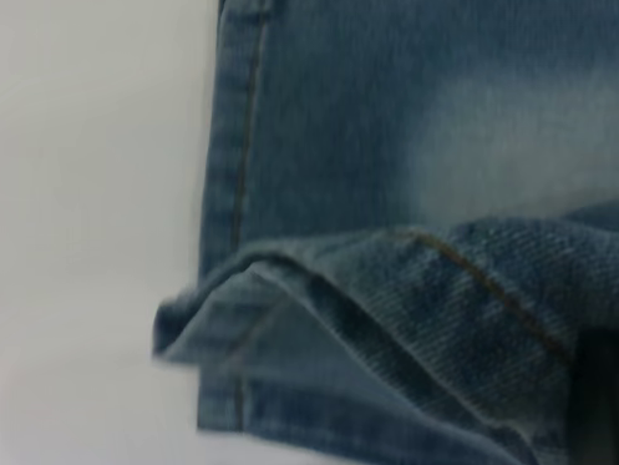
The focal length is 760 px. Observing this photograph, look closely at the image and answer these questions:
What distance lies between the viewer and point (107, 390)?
0.977 feet

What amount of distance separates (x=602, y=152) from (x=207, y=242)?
6.22 inches

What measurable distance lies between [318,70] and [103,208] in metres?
0.104

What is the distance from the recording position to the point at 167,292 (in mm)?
306

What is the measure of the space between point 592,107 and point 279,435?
17.5 centimetres

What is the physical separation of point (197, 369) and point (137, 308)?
34mm

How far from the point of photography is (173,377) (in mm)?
298

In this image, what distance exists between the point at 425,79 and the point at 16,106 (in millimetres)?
171

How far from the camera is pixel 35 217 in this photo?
316mm

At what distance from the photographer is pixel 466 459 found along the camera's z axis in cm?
27.9

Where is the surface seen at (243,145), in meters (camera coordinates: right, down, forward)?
(-0.027, -0.036, 0.312)

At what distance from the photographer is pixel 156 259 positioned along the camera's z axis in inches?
12.17

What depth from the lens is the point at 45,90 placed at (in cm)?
33.0

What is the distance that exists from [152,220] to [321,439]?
0.110m

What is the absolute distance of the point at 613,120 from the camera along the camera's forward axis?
0.959 feet

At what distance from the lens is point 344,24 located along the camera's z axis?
315 millimetres

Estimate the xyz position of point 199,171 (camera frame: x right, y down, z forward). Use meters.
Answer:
(-0.045, -0.025, 0.316)

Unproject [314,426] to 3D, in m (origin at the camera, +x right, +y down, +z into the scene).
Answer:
(0.002, 0.073, 0.289)
